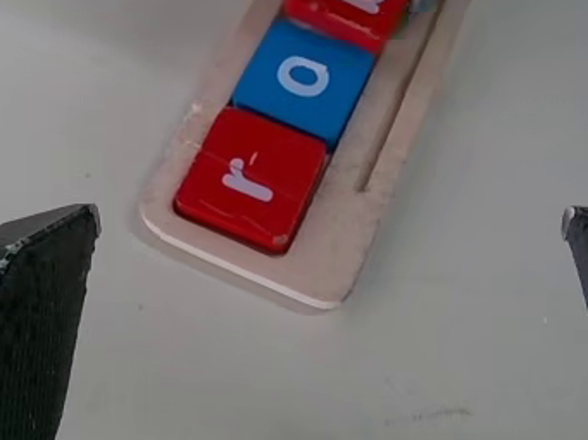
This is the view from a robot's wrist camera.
(1) How far back from the lens is the wooden tray at (407,133)? In inches, please.
Solution: 7
(2) Roughly how far is the spot at (107,38) from the spot at (406,190) in the actual scene? In inches, please.
Solution: 4
(3) The spot at (406,190) — depth? In inches, please.
Solution: 7
(4) Could you check if the spot at (107,38) is closer to the camera than 20 inches? Reply YES or NO.
Solution: YES
(5) what depth is the spot at (369,311) at
In inches, please.
Solution: 7
